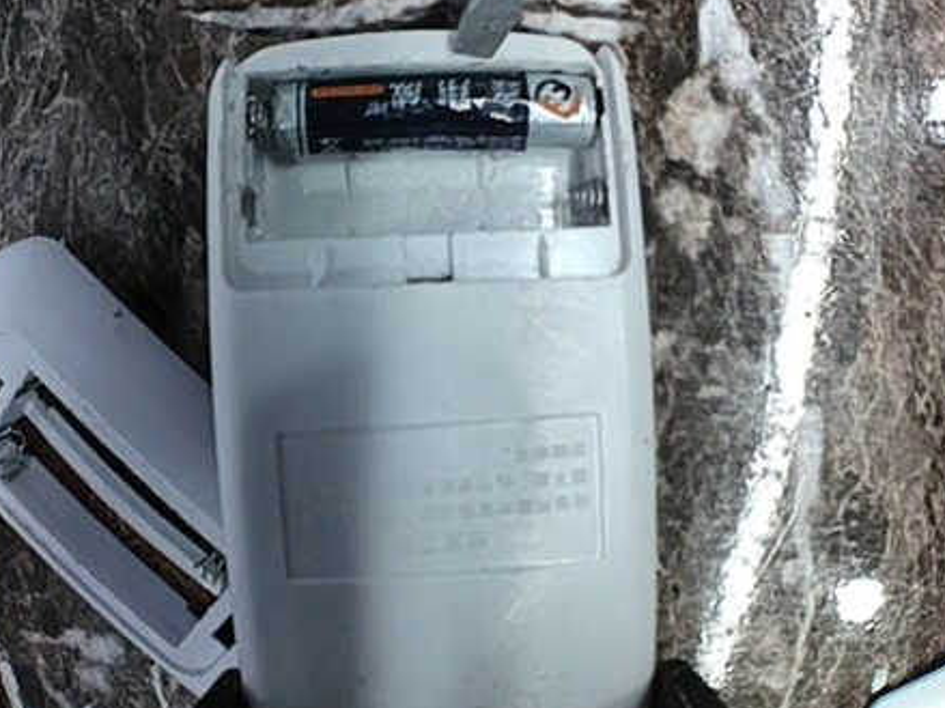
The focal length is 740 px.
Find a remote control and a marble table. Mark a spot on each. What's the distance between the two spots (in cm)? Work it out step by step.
Remote control: pixel (438, 506), depth ≈ 8.3 cm
Marble table: pixel (890, 222), depth ≈ 9.9 cm
Difference across the image ≈ 7.9 cm
Depth difference = 9.9 - 8.3 = 1.6 cm
Distance = √(difference across the image² + depth difference²) = √(7.9² + 1.6²) = 8.1 cm
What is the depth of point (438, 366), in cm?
8.4
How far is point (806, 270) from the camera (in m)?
0.10
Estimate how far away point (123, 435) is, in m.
0.10
